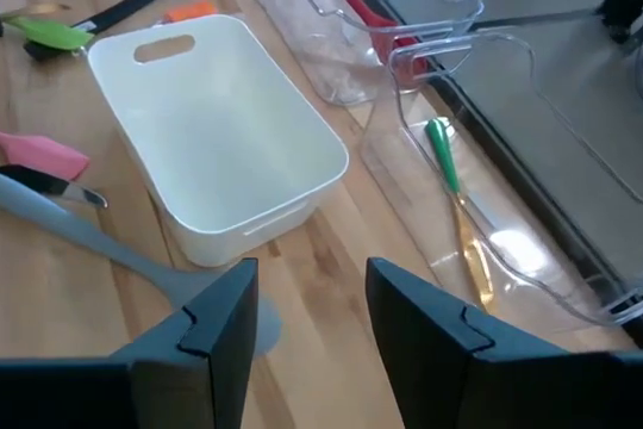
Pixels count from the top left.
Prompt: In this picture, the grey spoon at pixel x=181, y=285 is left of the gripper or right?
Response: left

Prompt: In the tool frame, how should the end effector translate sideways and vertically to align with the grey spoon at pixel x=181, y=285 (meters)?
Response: left: 0.090 / down: 0.103

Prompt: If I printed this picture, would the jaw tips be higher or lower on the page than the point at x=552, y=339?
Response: higher

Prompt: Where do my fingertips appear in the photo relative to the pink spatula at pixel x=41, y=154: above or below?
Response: below

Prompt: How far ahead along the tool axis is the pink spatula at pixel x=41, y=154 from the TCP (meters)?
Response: 0.229

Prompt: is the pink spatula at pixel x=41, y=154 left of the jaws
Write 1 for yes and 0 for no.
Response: 1

